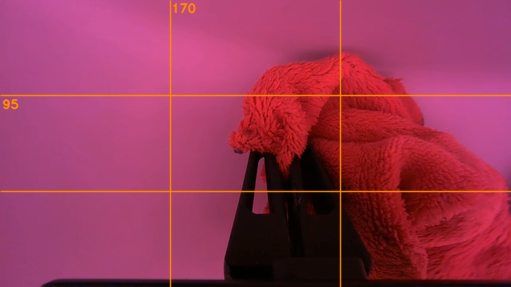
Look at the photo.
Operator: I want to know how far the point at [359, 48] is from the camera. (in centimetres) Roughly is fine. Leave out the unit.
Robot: 14
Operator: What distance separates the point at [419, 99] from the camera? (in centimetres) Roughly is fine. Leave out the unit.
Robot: 14
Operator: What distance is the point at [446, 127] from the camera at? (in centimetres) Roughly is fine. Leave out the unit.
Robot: 14
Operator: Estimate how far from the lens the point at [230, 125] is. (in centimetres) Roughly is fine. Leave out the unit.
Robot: 15
